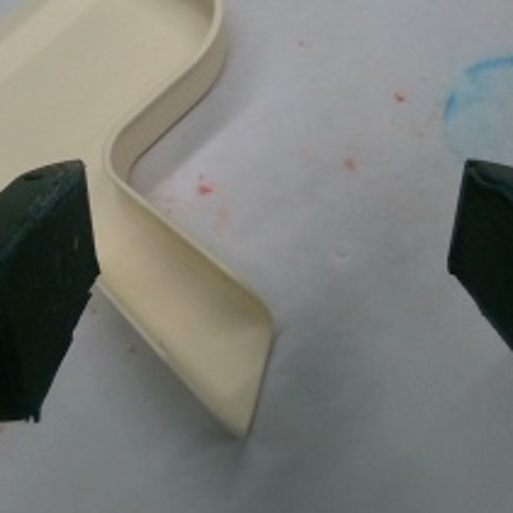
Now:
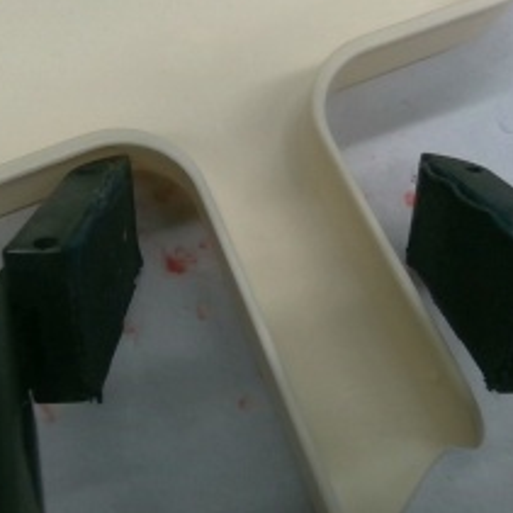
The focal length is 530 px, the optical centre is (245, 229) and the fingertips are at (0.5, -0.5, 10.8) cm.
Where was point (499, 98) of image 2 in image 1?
[246, 111]
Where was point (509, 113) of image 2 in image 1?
[251, 116]
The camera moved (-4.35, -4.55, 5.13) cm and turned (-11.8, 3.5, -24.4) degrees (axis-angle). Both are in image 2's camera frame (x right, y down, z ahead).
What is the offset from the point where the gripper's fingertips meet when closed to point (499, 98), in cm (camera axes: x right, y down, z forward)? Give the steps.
Same point in image 1: (246, 111)
Lens distortion: small
With the camera's turn undone = (246, 111) rotated by (11.8, -3.5, 24.4) degrees = (289, -2)
Parallax in x = 289 − 499 = -210 px
Pixels from centre = 289 − 245 = 44 px
Depth = (focal length × move right − pixels from centre × move ahead) / parallax = (530 × (-4.35) − 44 × 5.13) / (-210) = (-2305.5 − 225.72) / (-210) = -2531.22 / (-210) = 12.1 cm
Right of the camera = (x − centre x) × depth / focal length = (499 − 245) × 12.1 / 530 = 5.8 cm
Down from the camera = (y − centre y) × depth / focal length = (98 − 229) × 12.1 / 530 = -3.0 cm
Offset = (right, down, depth) − fingertips = (5.8, -3.0, 12.1) − (0.5, -0.5, 10.8) = (5.3, -2.5, 1.3) cm
Between the fingers? no
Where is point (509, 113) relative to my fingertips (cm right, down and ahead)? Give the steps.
Same point in image 1: (251, 116)
Lens distortion: small
With the camera's turn undone = (251, 116) rotated by (11.8, -3.5, 24.4) degrees = (292, 5)
Parallax in x = 292 − 509 = -217 px
Pixels from centre = 292 − 245 = 47 px
Depth = (focal length × move right − pixels from centre × move ahead) / parallax = (530 × (-4.35) − 47 × 5.13) / (-217) = (-2305.5 − 241.11) / (-217) = -2546.61 / (-217) = 11.7 cm
Right of the camera = (x − centre x) × depth / focal length = (509 − 245) × 11.7 / 530 = 5.8 cm
Down from the camera = (y − centre y) × depth / focal length = (113 − 229) × 11.7 / 530 = -2.6 cm
Offset = (right, down, depth) − fingertips = (5.8, -2.6, 11.7) − (0.5, -0.5, 10.8) = (5.3, -2.1, 0.9) cm
Between the fingers? no
